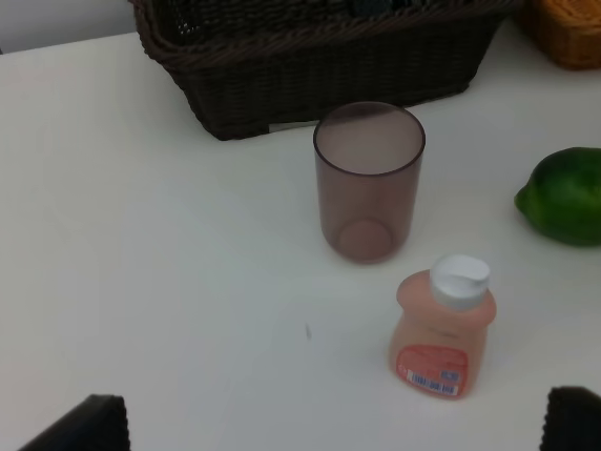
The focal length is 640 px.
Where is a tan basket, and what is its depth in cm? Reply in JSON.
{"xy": [596, 26], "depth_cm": 52.9}
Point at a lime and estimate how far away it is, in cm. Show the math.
Position in the image: (585, 196)
Opposite edges: (581, 147), (581, 246)
Size in the image = 246 - 147 = 99 px
Real size ≈ 6.8 cm
Distance from the camera = focal length · real size / size in the image = 640 · 6.8 / 99 = 44.0 cm
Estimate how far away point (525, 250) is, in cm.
46.5
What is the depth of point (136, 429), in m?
0.39
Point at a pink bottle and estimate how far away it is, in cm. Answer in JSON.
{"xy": [443, 325], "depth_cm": 32.6}
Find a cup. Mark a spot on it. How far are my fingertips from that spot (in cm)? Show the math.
Where the fingertips would meet: pixel (335, 411), depth ≈ 12.4 cm
Cup: pixel (369, 179), depth ≈ 37.2 cm
Ahead = object depth - fingertip depth = 37.2 - 12.4 = 24.8 cm
Right of the fingertips ≈ 2.7 cm
Down from the fingertips ≈ -7.5 cm
Total distance = √(ahead² + right² + down²) = √(24.8² + 2.7² + (-7.5)²) = 26.0 cm
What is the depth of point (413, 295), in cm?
33.7
